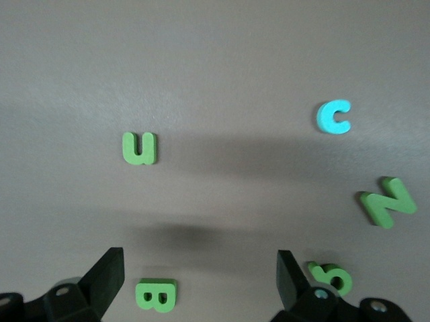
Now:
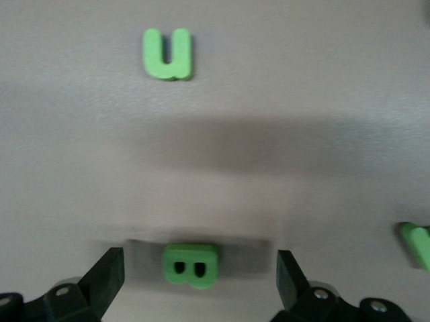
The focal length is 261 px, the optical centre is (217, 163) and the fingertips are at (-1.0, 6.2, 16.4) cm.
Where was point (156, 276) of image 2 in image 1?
[131, 303]
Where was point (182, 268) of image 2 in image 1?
[150, 297]
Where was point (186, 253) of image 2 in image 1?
[152, 285]
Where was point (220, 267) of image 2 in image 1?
[178, 296]
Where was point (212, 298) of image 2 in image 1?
[172, 319]
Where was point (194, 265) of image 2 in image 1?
[158, 295]
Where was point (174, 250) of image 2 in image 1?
[143, 283]
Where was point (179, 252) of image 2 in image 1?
[147, 285]
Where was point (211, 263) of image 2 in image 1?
[171, 293]
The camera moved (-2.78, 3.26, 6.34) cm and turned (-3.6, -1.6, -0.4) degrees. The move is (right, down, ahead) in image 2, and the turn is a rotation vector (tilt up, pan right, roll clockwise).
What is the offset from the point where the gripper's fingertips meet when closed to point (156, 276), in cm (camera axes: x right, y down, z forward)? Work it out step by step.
In image 1: (131, 303)
Lens distortion: small, but there's too little parallax to triangulate reliably
Depth ≈ 15.8 cm
Right of the camera = (x - centre x) * depth / focal length = (156 - 217) * 15.8 / 261 = -3.7 cm
Down from the camera = (y - centre y) * depth / focal length = (276 - 163) * 15.8 / 261 = 6.8 cm
Offset = (right, down, depth) - fingertips = (-3.7, 6.8, 15.8) - (-1.0, 6.2, 16.4) = (-2.7, 0.6, -0.6) cm
Between the fingers? maybe
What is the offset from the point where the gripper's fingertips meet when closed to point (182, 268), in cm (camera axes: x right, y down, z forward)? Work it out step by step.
In image 1: (150, 297)
Lens distortion: small
Without the rotation = (150, 297) rotated by (3.6, 1.6, 0.4) degrees = (159, 276)
Shift in x = 159 - 182 = -23 px
Pixels from centre = 159 - 217 = -58 px
Depth = (focal length * move right - pixels from centre * move ahead) / shift = (261 * (-2.78) - (-58) * 6.34) / (-23) = (-725.58 - (-367.72)) / (-23) = -357.86 / (-23) = 15.6 cm
Right of the camera = (x - centre x) * depth / focal length = (182 - 217) * 15.6 / 261 = -2.1 cm
Down from the camera = (y - centre y) * depth / focal length = (268 - 163) * 15.6 / 261 = 6.3 cm
Offset = (right, down, depth) - fingertips = (-2.1, 6.3, 15.6) - (-1.0, 6.2, 16.4) = (-1.1, 0.1, -0.8) cm
Between the fingers? yes
